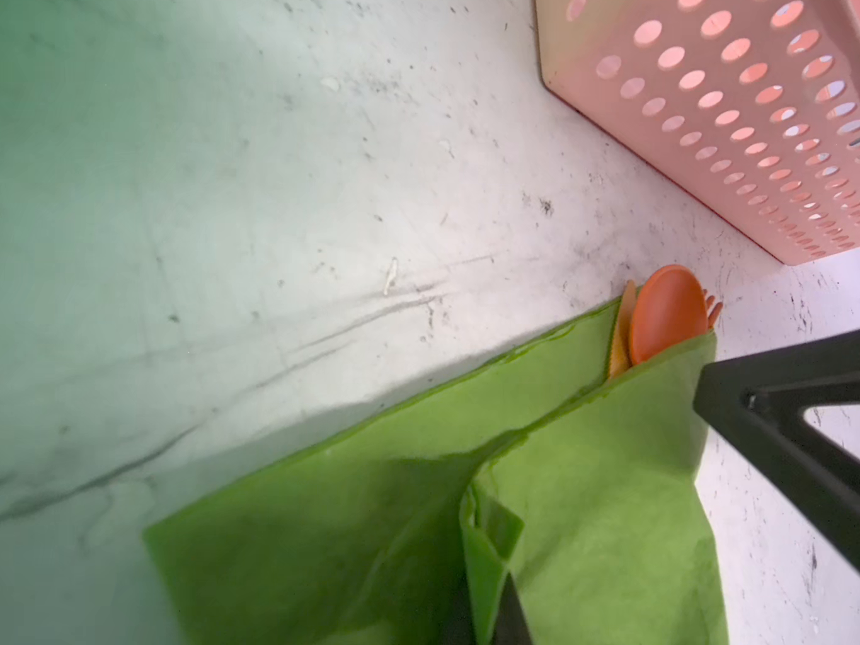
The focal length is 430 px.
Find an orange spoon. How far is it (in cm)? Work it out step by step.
Position in the image: (672, 318)
Endpoints: (650, 277), (681, 342)
Size in pixels = √((681 - 650)² + (342 - 277)²) = 72 px
True size ≈ 2.7 cm
Depth = focal length × true size / size in pixels = 430 × 2.7 / 72 = 16.1 cm
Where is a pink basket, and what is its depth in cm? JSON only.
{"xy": [739, 79], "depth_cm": 15.9}
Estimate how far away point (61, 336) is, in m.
0.067
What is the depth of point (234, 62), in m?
0.094
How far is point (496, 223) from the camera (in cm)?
13.4
